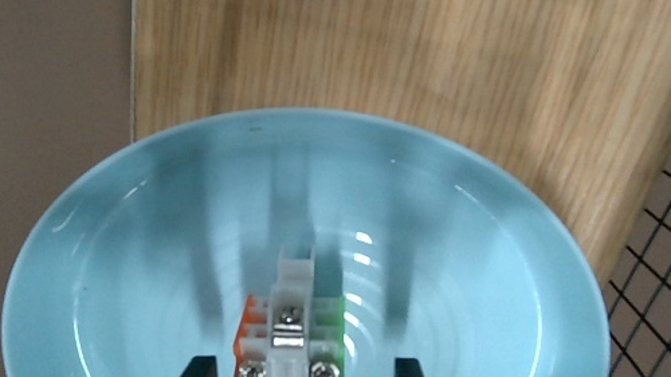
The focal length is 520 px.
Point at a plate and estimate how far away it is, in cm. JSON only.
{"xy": [459, 274], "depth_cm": 16.1}
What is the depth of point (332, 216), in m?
0.153
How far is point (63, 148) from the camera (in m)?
0.317
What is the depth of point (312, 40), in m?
0.136
